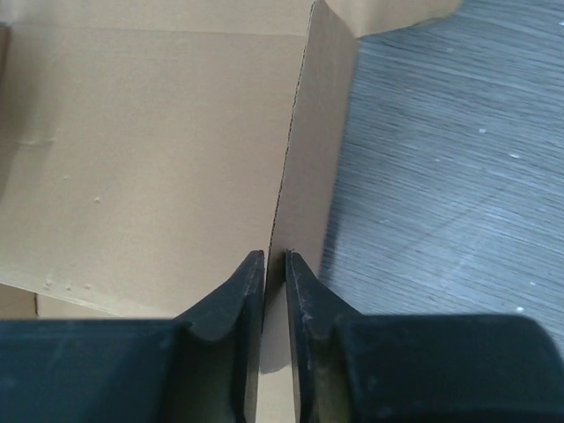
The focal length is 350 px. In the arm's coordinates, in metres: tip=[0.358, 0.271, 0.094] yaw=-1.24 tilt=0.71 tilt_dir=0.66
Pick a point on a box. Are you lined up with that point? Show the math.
Box: at (167, 152)
Spot straight below the gripper: (272, 256)
Gap right in the picture ≈ -0.087 m
Gap up in the picture ≈ 0.043 m
Picture right, in the arm's axes = (cos(yaw), sin(yaw)) = (cos(-1.24), sin(-1.24)) = (0.325, -0.946)
Picture up, in the arm's axes = (-sin(yaw), cos(yaw)) = (0.946, 0.325)
Move = gap right × picture right + gap up × picture up = -0.087 × (0.325, -0.946) + 0.043 × (0.946, 0.325) = (0.012, 0.096) m
Target = tip + move = (0.358, 0.271) + (0.012, 0.096) = (0.370, 0.367) m
Length of the move = √(0.012² + 0.096²) = 0.097 m
Lined up (within 0.02 m)? 0.097 ≥ 0.02, so no
